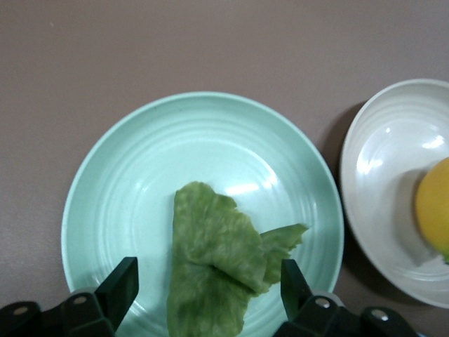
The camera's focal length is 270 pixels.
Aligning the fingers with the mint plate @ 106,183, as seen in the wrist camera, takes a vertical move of 5.1 centimeters up.
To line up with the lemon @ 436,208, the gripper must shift right.
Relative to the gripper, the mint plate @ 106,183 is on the left.
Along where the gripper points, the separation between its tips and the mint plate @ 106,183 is 3.6 centimeters.
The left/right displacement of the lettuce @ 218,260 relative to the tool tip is 0.4 centimeters to the right.
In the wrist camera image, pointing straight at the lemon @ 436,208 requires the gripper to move up.
